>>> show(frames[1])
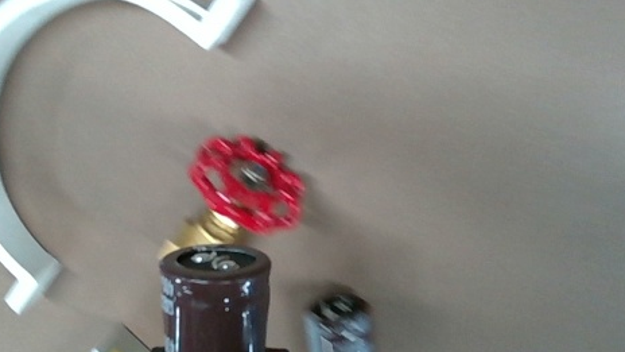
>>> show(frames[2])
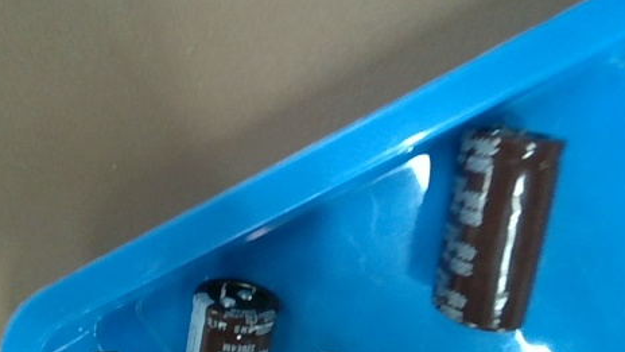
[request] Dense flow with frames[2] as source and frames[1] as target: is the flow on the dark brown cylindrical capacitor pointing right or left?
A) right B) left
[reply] B)
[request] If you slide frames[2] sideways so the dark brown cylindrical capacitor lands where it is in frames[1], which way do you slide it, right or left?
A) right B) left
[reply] B)
